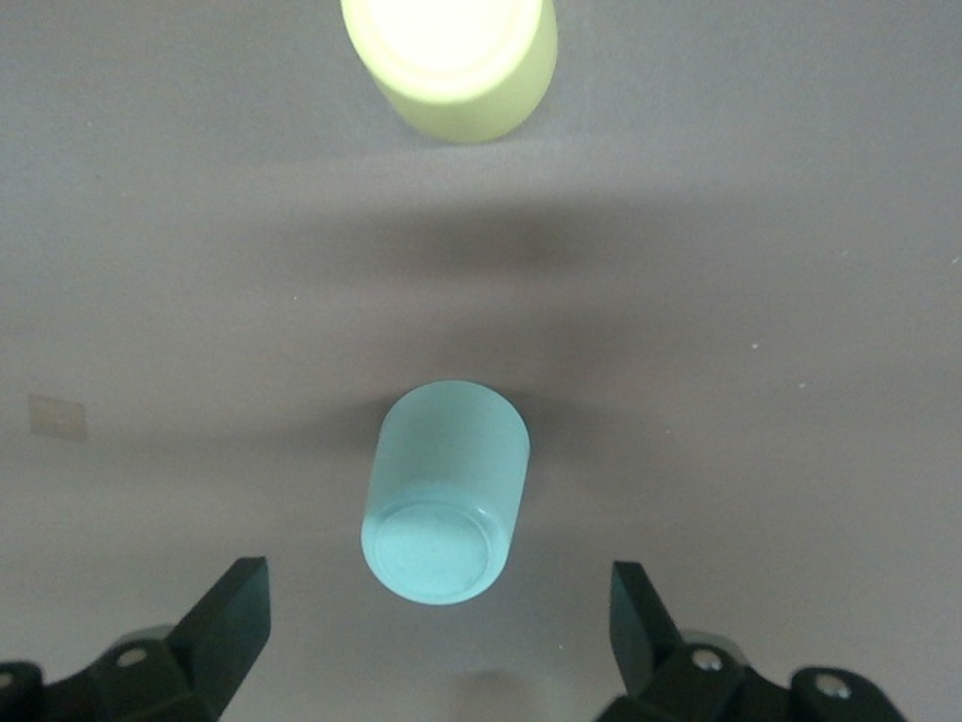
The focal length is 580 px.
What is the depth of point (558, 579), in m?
0.323
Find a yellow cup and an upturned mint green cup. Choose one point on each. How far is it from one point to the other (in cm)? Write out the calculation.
Yellow cup: pixel (448, 60), depth: about 16.5 cm
Upturned mint green cup: pixel (445, 489), depth: about 21.4 cm
Offset across the image: about 13.2 cm
Depth offset = 21.4 - 16.5 = 4.9 cm
Total distance = sqrt(offset across the image^2 + depth offset^2) = sqrt(13.2^2 + 4.9^2) = 14.1 cm
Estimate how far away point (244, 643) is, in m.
0.134
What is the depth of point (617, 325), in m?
0.272
